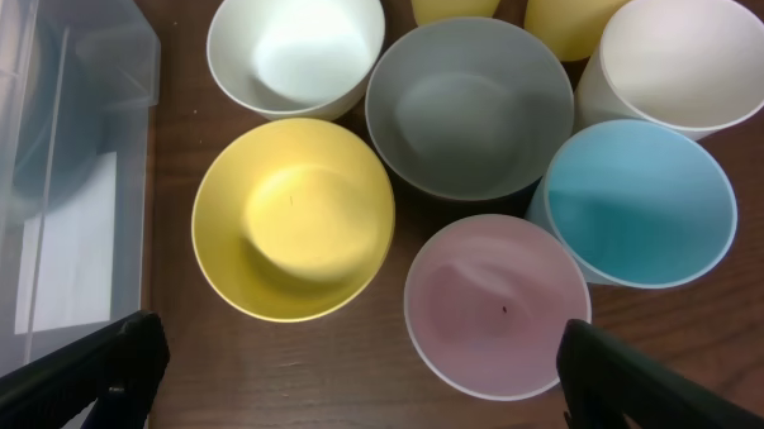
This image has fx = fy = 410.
Q1. Moving forward 20 cm along where it's aimed, does the hand stay short of the white cup at (297, 34)?
A1. yes

Q2. fingertips to the yellow bowl at (293, 215) under 10 cm?
A2. no

Q3. Sideways adjustment for the pink cup at (496, 290)?
A3. 8.4 cm to the right

Q4. Up or down from the gripper's aim in the wrist cam: how far to the white cup at (297, 34)?
A4. 5.5 cm up

